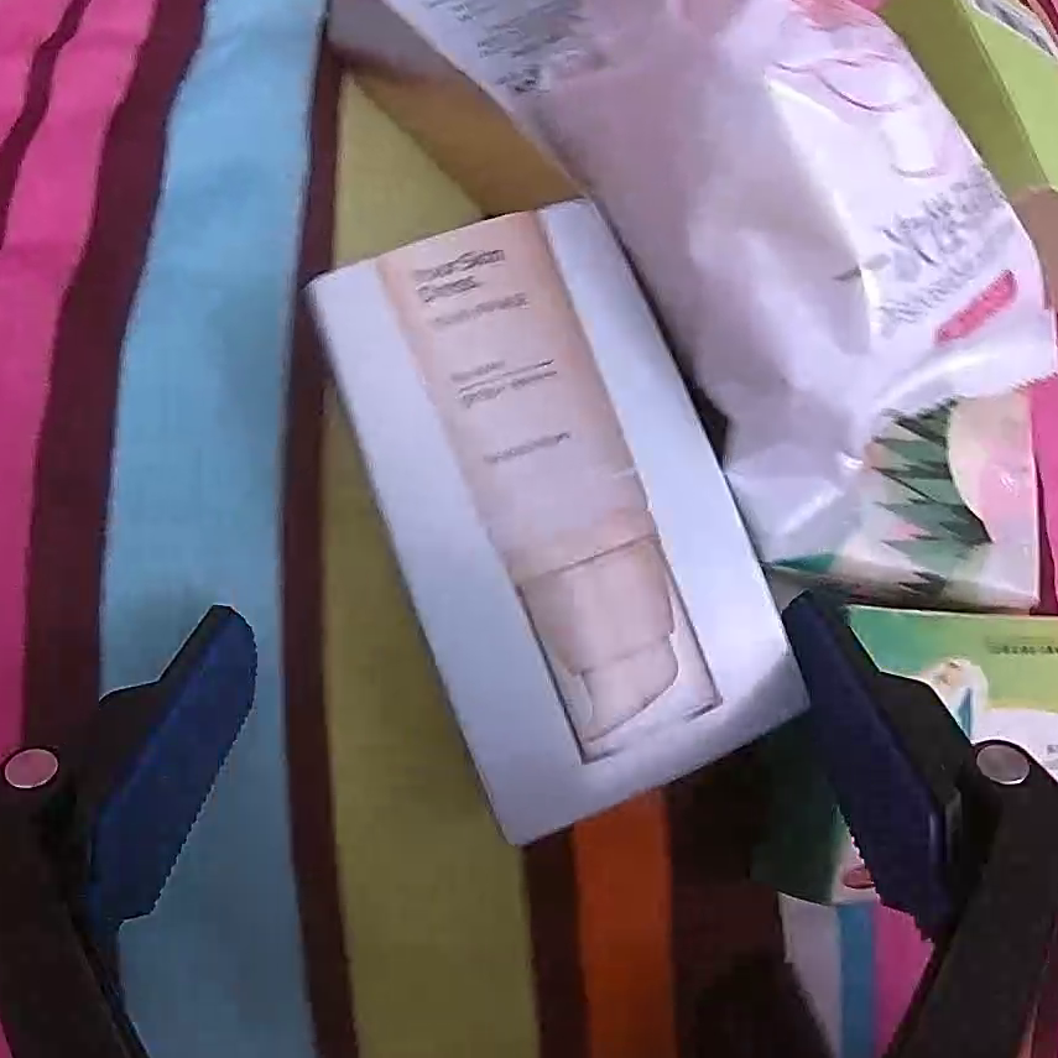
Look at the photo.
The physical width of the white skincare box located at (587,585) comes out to 4.5 cm.
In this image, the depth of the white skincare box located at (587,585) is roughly 9.7 cm.
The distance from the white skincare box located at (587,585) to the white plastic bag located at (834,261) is 5.3 cm.
